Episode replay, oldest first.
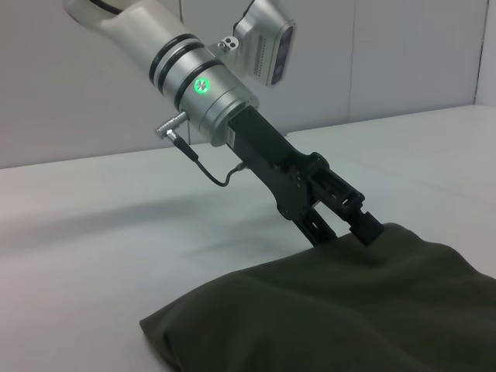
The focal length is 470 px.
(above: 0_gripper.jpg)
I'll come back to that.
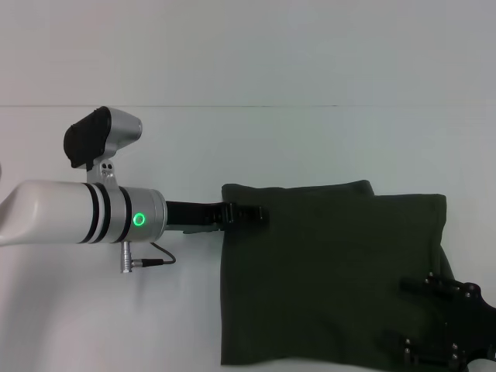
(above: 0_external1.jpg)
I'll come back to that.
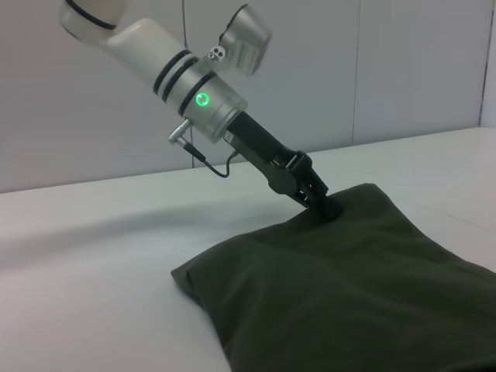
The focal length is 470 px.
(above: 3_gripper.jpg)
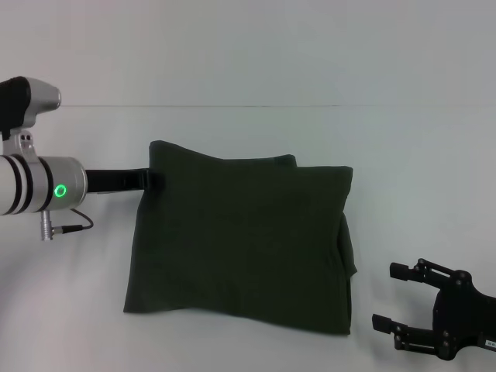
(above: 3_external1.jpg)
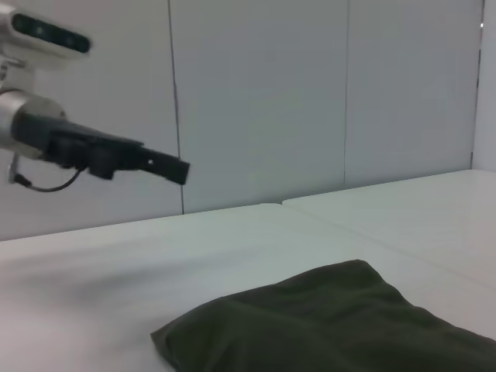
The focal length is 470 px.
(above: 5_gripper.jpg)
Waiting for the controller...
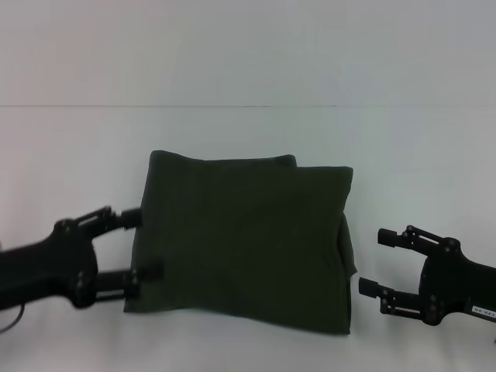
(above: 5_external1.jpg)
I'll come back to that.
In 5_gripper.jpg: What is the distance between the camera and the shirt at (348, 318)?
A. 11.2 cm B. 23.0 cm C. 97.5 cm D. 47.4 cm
D. 47.4 cm

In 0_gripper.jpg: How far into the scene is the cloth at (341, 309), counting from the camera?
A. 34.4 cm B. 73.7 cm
A. 34.4 cm

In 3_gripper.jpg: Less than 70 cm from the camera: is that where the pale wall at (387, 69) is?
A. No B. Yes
A. No

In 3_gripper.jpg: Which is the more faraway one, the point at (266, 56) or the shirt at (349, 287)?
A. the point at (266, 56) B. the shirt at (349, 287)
A. the point at (266, 56)

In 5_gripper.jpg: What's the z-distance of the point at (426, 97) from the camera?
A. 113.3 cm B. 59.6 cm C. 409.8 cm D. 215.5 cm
A. 113.3 cm

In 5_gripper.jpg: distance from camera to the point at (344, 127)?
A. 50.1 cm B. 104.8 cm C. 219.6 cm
B. 104.8 cm

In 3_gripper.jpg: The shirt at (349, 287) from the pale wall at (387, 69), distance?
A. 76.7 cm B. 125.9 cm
A. 76.7 cm

